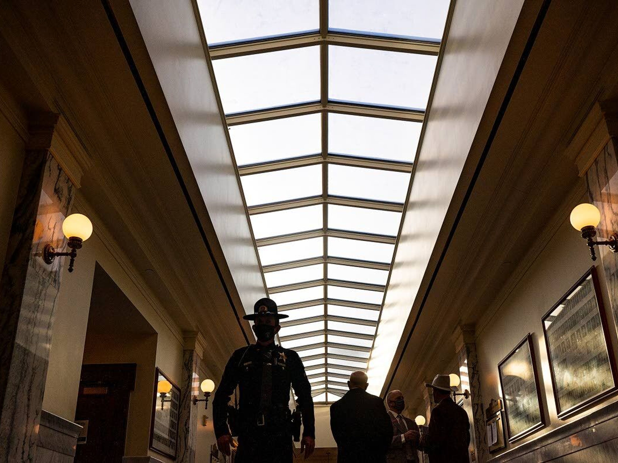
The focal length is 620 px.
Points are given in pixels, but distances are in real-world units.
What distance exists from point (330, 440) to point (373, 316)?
10529mm

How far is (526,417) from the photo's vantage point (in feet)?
28.3

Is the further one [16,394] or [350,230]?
[350,230]

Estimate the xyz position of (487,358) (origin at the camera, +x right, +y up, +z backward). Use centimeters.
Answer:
(317, -226, -1097)

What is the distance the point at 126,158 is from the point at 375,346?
43.4ft

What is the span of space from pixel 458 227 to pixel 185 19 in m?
4.27

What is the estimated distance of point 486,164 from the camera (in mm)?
6759

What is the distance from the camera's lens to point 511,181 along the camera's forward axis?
23.0 feet

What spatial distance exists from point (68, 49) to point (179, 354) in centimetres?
749

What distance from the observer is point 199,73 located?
296 inches

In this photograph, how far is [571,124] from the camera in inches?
234

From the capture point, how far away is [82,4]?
468 cm

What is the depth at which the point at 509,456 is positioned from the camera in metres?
9.19

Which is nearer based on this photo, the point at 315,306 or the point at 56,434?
the point at 56,434

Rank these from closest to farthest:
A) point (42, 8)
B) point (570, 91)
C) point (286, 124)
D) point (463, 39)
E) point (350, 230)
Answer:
point (42, 8), point (570, 91), point (463, 39), point (286, 124), point (350, 230)

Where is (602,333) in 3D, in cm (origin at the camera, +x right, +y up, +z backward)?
(295, -102, -617)

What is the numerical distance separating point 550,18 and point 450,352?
32.2 ft

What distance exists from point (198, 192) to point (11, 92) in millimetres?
2729

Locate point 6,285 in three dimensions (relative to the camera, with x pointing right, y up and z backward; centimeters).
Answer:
(-242, -43, -504)

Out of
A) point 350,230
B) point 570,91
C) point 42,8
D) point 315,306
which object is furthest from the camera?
point 315,306

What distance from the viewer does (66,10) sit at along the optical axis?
4718mm

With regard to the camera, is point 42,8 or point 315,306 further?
point 315,306

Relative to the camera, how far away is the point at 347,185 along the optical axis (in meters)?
11.9
